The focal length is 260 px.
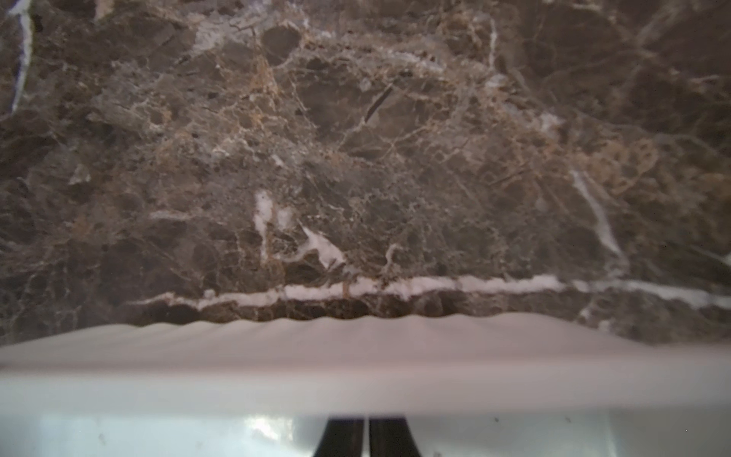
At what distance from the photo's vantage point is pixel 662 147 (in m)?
0.10

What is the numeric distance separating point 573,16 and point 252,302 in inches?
6.62

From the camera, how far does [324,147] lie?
0.11 m

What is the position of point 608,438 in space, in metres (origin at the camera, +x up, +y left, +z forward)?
(-0.071, -0.089, 0.093)

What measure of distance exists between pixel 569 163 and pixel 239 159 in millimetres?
133

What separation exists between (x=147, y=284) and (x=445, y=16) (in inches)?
6.41

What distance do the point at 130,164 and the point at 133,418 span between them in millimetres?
98

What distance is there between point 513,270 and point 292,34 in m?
0.13

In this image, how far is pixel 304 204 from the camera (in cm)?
10.6

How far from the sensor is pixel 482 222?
0.10m

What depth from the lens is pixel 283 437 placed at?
0.326ft

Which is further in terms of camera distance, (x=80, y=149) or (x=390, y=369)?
(x=80, y=149)

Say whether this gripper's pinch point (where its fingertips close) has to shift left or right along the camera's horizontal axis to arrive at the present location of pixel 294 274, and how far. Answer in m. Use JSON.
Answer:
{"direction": "left", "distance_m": 0.028}

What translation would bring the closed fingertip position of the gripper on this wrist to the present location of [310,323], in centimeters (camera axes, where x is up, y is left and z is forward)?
(1.5, 2.2, 0.8)

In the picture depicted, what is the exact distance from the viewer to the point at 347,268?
10.3cm

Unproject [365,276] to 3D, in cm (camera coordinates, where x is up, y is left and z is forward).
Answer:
(-1.8, -0.1, 10.3)

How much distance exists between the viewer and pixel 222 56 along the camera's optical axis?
0.11 meters

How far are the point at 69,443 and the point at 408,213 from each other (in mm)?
163

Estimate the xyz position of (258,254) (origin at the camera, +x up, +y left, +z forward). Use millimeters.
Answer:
(-10, 43, 106)

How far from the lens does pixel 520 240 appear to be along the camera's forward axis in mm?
100

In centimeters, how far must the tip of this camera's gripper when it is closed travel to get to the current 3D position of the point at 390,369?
1.0

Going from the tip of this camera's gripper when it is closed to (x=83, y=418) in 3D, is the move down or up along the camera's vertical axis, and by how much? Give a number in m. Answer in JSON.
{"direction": "down", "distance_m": 0.022}

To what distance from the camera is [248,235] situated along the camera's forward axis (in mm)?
107
